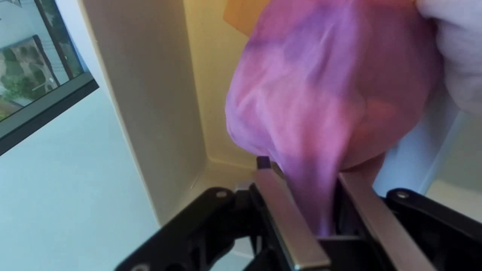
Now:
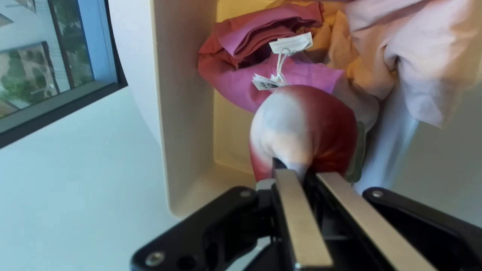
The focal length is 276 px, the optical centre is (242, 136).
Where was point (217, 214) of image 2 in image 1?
on the gripper
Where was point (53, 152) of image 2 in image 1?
[54, 153]
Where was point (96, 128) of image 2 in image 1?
[94, 123]
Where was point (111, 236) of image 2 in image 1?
[120, 237]
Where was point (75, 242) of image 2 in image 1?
[85, 247]
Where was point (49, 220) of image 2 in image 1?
[57, 227]
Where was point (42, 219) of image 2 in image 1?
[50, 226]
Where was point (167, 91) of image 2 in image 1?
[129, 96]
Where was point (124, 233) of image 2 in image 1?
[134, 232]
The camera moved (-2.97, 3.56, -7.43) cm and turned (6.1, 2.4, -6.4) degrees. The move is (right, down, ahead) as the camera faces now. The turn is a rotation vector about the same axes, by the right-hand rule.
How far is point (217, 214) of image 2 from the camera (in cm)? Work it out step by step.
Match in image 1: it moves with the camera, so can't triangulate
Estimated depth ≈ 10.1 cm
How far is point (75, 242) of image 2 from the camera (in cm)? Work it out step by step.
Match in image 1: (85, 247)
Lens distortion: small
With the camera's turn undone = (85, 247) rotated by (-6.1, -2.4, 6.4) degrees = (47, 266)
Disparity in x = 47 - 75 = -28 px
Pixels from centre = 47 - 242 = -195 px
Depth = (focal length * move right - pixels from centre * move ahead) / disparity = (276 * (-2.97) - (-195) * (-7.43)) / (-28) = (-819.72 - 1448.85) / (-28) = -2268.57 / (-28) = 81.0 cm
